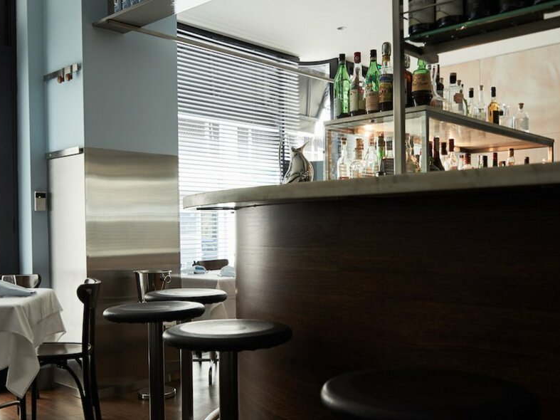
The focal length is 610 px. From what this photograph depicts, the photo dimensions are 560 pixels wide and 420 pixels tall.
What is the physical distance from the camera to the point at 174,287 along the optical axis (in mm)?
4758

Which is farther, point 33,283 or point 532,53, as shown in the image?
point 532,53

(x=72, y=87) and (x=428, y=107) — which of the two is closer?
(x=428, y=107)

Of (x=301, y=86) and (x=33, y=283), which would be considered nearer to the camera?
(x=33, y=283)

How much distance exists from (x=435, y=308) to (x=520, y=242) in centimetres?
27

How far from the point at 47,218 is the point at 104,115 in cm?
93

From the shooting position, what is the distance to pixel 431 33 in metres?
2.23

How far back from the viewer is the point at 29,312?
3.24 meters

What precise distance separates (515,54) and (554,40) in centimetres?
46

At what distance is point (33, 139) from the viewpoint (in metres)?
4.64

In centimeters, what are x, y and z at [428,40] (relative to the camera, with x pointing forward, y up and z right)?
(233, 64, 57)

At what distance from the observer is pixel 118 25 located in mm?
4431

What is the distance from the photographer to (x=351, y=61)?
24.9 ft

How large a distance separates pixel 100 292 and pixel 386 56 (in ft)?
8.63

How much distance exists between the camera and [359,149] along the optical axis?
10.4ft

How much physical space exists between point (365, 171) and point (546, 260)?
1.96 m

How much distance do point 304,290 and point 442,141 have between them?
225 cm

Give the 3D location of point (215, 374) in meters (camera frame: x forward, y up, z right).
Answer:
(4.69, -1.27, -0.50)

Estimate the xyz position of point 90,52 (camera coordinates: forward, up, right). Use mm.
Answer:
(4415, 1153, -1384)

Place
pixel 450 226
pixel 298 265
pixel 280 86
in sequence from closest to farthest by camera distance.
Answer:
pixel 450 226
pixel 298 265
pixel 280 86

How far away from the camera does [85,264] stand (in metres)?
4.35

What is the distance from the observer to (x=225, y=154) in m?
6.51

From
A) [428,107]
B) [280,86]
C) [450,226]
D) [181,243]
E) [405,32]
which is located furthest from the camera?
[280,86]
